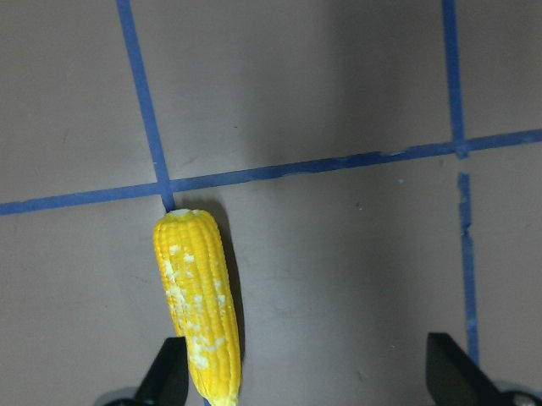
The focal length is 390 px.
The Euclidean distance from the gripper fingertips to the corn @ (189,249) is fourteen centimetres.
